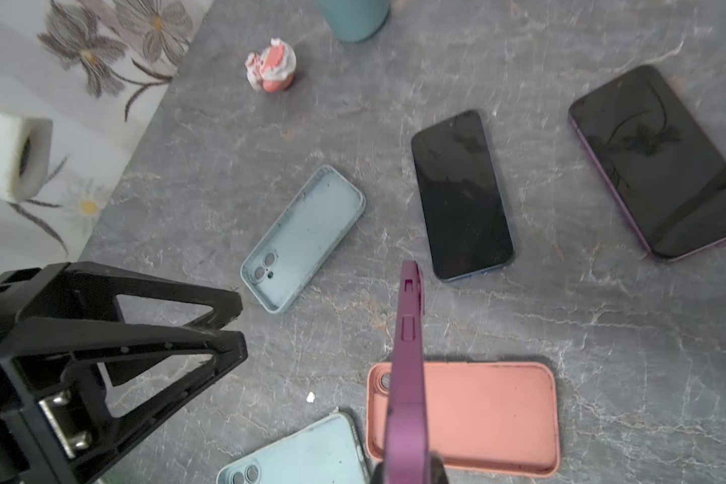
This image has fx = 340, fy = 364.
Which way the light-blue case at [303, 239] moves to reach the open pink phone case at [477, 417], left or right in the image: right.
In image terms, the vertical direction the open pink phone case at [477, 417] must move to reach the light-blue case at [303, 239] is up.
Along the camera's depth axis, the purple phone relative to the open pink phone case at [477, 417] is closer.
